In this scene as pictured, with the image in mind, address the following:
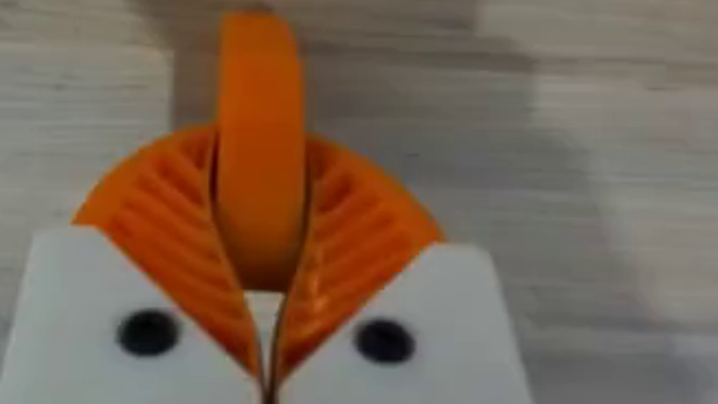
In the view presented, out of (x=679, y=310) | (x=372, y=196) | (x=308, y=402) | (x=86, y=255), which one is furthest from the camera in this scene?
(x=679, y=310)

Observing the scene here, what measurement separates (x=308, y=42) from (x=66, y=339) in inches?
5.34

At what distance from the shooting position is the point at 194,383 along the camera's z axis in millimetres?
127

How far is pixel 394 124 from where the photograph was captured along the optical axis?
0.843 ft

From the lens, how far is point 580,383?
0.308 metres

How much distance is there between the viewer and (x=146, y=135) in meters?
0.250

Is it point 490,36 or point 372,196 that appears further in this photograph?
point 490,36

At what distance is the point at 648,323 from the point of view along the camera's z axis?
0.299 metres

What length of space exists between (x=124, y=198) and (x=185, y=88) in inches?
3.34

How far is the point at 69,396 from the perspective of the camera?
123mm

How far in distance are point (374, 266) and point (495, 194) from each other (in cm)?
11.6

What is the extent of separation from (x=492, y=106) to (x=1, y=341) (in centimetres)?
18.9

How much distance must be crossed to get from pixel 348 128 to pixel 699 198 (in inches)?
4.63

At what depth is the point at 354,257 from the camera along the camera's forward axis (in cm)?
16.6

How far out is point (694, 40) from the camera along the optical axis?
0.255 metres

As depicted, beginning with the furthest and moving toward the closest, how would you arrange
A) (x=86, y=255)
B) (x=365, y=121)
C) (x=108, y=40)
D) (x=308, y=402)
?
(x=365, y=121), (x=108, y=40), (x=86, y=255), (x=308, y=402)

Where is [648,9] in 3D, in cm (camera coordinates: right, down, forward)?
(8.6, -5.8, 24.9)

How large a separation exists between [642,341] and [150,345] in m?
0.216

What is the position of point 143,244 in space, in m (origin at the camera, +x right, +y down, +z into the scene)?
(-0.044, 0.009, 0.160)

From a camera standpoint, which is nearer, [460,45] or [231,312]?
[231,312]

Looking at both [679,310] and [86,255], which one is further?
[679,310]

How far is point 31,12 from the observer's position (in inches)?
9.00

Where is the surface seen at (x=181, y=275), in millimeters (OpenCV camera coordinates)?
(-35, 15, 157)
